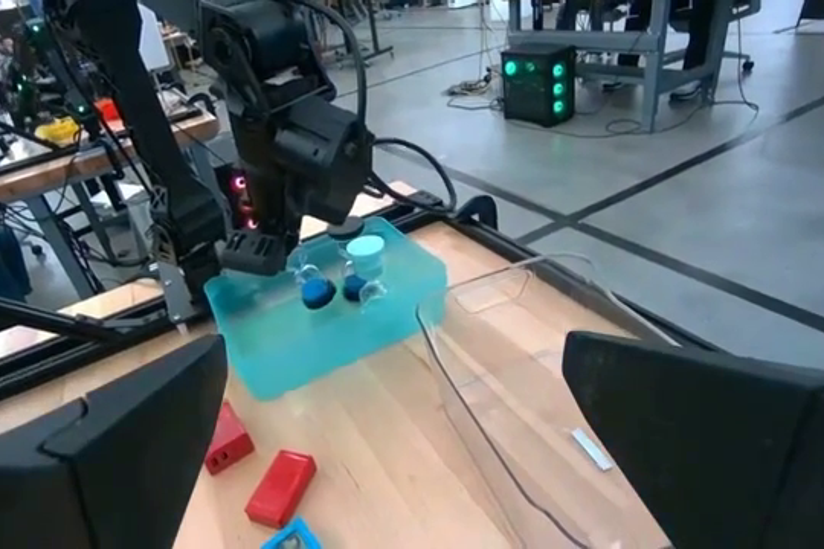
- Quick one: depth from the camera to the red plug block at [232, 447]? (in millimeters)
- Roughly 455 mm.
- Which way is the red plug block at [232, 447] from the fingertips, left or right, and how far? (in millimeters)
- 123 mm left, more or less.
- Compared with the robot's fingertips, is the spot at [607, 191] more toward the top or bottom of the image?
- The spot at [607, 191] is nearer the top of the image than the robot's fingertips.
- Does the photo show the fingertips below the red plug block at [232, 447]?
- No.
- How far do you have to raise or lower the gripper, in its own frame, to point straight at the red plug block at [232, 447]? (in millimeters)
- It's 256 mm down.
